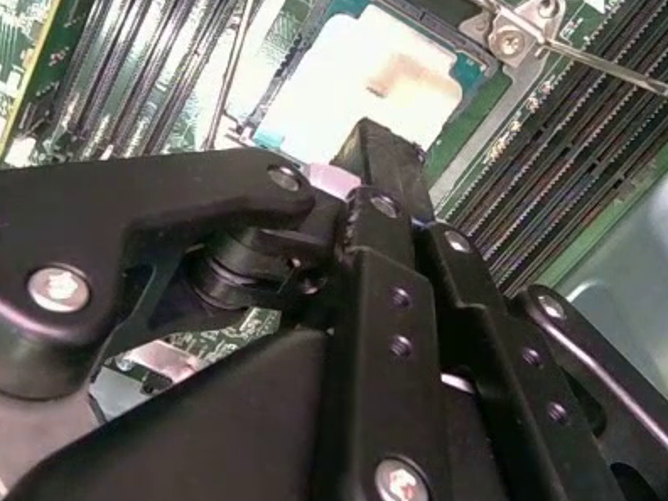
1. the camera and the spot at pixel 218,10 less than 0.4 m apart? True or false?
True
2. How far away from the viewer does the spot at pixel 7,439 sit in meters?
0.064
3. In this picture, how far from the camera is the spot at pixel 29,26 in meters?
0.182
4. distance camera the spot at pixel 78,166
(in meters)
0.087
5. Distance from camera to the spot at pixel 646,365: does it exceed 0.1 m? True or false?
True
